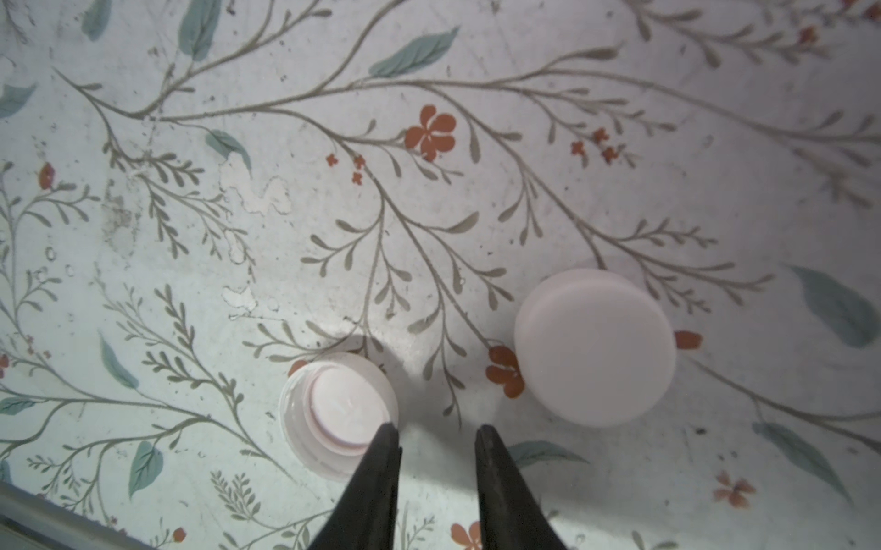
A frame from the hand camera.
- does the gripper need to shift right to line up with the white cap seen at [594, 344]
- Yes.
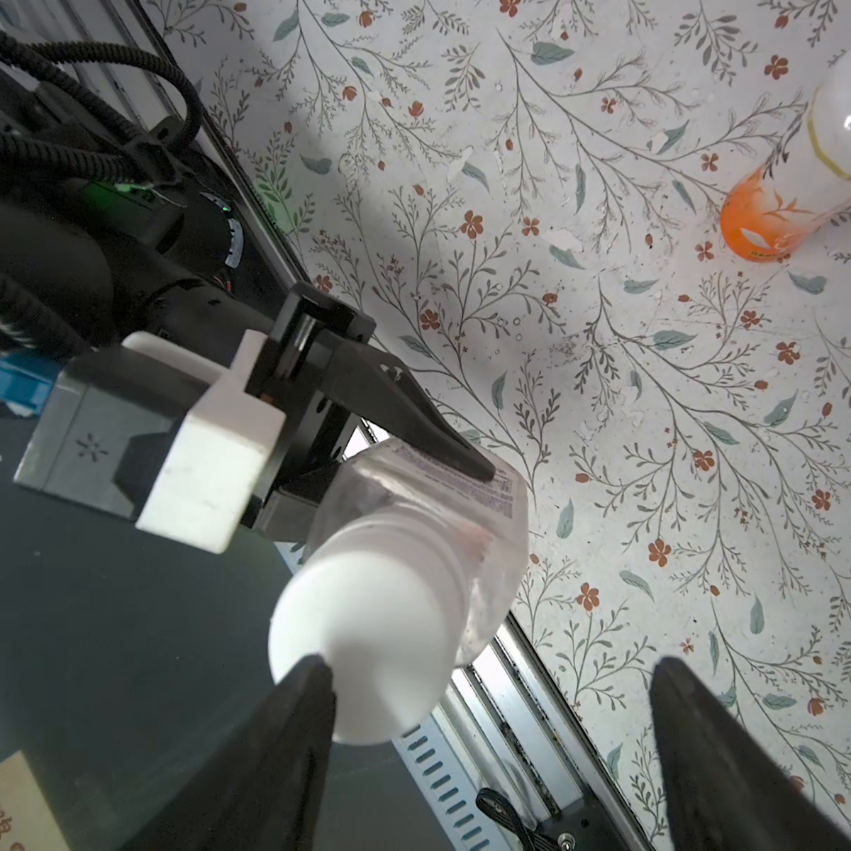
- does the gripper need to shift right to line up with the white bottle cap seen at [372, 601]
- No.
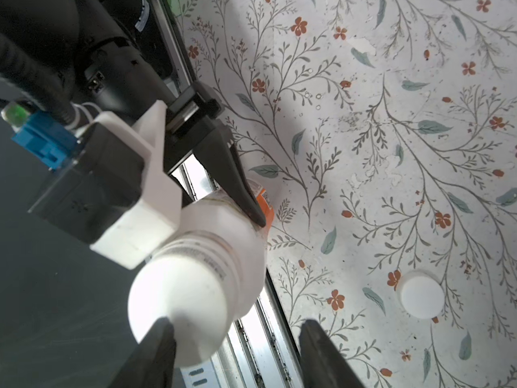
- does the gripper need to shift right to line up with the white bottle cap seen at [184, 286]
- No.
